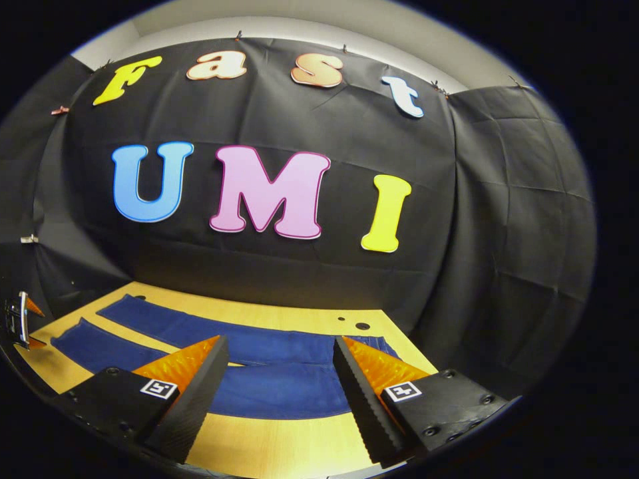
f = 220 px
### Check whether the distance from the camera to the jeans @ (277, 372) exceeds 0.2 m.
yes

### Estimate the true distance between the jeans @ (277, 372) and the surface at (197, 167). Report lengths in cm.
71 cm

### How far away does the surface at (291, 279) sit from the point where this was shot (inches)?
29 in

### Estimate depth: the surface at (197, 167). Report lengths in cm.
57 cm

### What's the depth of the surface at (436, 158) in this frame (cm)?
74 cm

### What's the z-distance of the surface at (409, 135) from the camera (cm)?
69 cm

